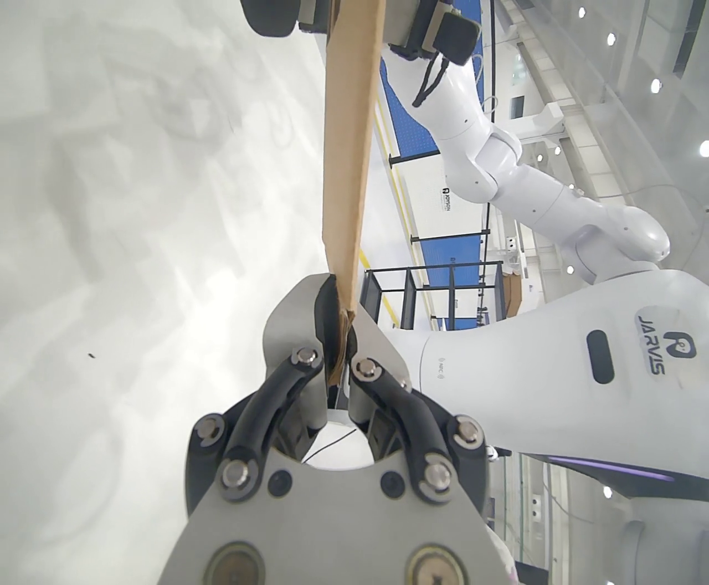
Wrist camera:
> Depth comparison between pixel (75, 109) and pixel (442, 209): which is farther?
When pixel (75, 109) and pixel (442, 209) are compared by camera distance, the farther is pixel (442, 209).
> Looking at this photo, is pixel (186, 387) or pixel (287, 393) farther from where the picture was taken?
Of pixel (186, 387) and pixel (287, 393), the camera is farther from pixel (186, 387).
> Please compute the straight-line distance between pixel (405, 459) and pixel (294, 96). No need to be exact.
The straight-line distance between pixel (405, 459) and pixel (294, 96) is 50 centimeters.
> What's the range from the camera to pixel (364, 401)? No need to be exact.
From the lens, pixel (364, 401) is about 9 centimeters away.
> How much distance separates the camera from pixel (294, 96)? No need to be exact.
Seen from the camera, pixel (294, 96) lies at a depth of 41 centimeters.
